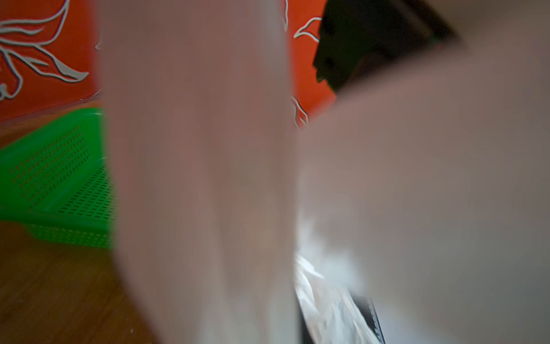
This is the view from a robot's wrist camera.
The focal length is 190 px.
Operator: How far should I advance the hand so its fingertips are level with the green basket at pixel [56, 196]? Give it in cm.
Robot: 19.3 centimeters
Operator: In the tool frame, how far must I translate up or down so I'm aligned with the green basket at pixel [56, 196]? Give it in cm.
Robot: down by 9.2 centimeters
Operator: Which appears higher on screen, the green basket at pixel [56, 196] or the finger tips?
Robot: the green basket at pixel [56, 196]
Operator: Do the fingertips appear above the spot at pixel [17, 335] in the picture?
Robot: yes
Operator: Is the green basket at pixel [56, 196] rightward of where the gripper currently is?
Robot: no
